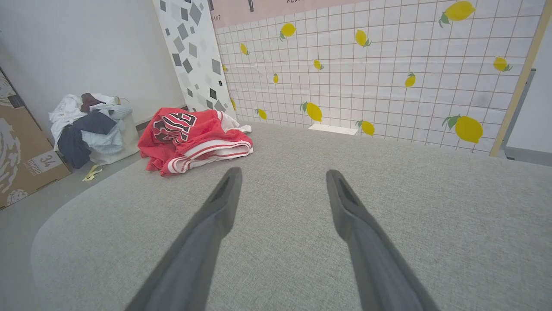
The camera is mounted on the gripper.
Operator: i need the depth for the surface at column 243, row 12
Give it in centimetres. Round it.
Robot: It's about 98cm away.
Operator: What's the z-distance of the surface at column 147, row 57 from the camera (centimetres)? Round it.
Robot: 172cm from the camera.
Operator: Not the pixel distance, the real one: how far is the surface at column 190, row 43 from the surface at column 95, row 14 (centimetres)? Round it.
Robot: Roughly 81cm.
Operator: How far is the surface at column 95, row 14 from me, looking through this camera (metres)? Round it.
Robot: About 1.41m.
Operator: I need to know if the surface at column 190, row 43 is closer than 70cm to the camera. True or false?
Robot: false
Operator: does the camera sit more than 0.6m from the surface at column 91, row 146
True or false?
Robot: true
